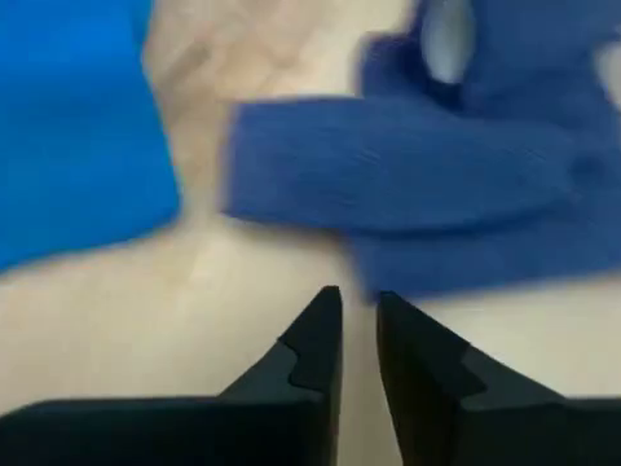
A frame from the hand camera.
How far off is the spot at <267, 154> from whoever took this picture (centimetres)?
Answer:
~12.8 cm
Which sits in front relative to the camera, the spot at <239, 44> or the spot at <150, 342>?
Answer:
the spot at <150, 342>
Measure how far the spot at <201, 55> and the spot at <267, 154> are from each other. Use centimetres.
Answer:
~5.6 cm
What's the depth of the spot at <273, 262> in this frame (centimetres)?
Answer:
~12.1 cm
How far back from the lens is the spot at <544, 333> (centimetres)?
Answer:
~11.8 cm
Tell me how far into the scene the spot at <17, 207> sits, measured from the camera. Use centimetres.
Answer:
~12.1 cm
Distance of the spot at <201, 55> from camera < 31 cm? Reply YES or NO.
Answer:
YES
